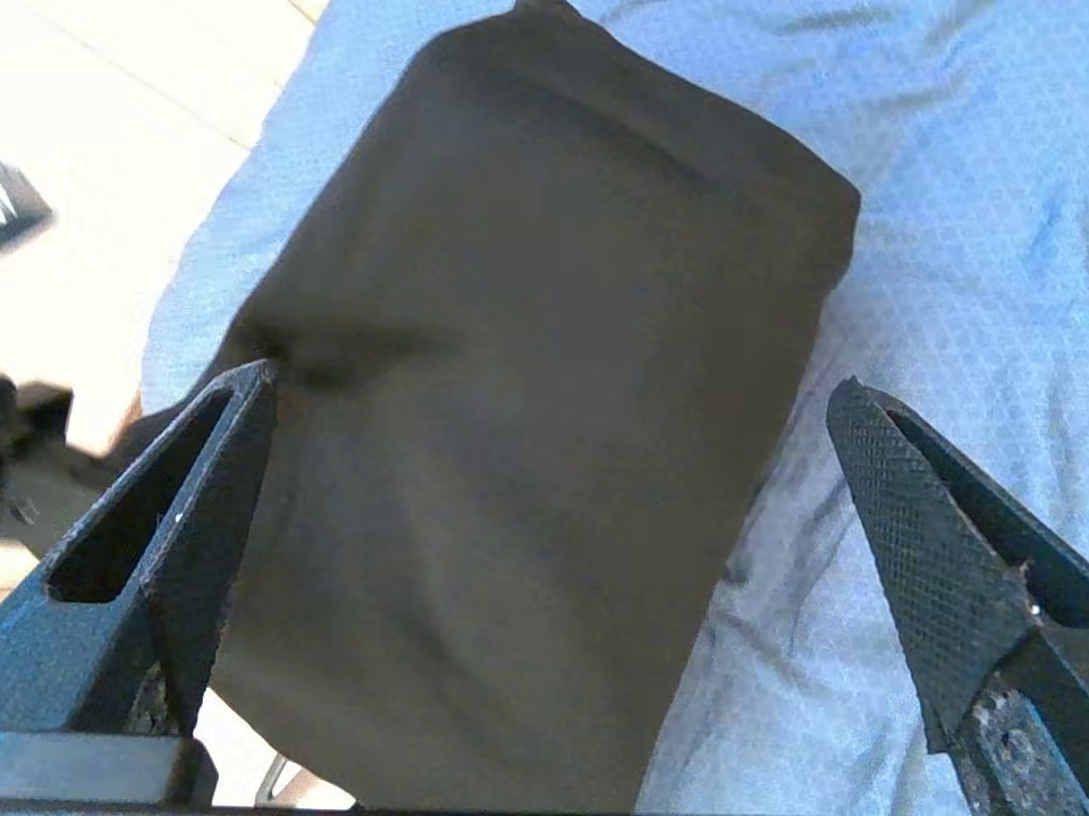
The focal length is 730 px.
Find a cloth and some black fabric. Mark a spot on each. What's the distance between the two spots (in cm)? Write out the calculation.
Cloth: at (1010, 117), depth ≈ 31.3 cm
Black fabric: at (530, 313), depth ≈ 26.7 cm
Difference across the image ≈ 23.1 cm
Depth difference = 31.3 − 26.7 = 4.6 cm
Distance = √(difference across the image² + depth difference²) = √(23.1² + 4.6²) = 23.6 cm
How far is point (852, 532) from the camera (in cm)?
31.5
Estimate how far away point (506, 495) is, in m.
0.264
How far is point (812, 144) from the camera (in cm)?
34.7
